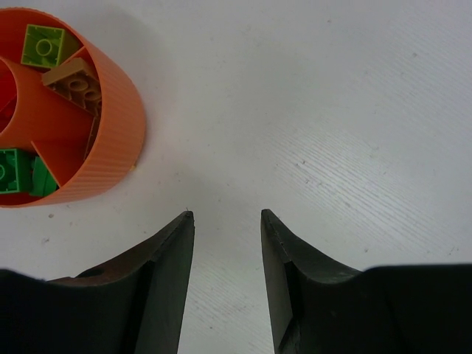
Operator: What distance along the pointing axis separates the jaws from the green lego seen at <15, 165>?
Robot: 2.4 in
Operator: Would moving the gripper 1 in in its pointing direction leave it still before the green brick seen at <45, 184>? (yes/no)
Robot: yes
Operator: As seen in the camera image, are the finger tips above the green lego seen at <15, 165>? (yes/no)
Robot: no
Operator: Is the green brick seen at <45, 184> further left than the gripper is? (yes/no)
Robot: yes
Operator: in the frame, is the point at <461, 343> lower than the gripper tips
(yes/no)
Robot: yes
